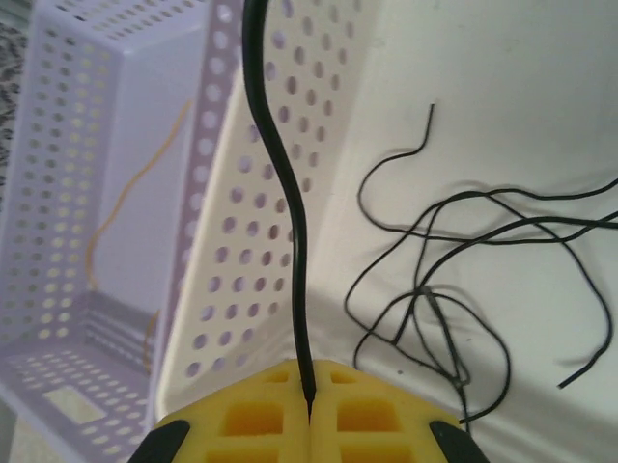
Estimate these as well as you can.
The camera's distance to pixel (477, 69) comes out to 18.7cm.
By my estimate, pixel (197, 215) is 19.2cm from the camera.
Of pixel (331, 170) and pixel (234, 127), the more distant from the viewpoint is pixel (331, 170).
Relative to the camera, pixel (450, 109) sits at a depth of 19.3cm.
Going straight from pixel (234, 127) to pixel (382, 105) covers 9.1cm.
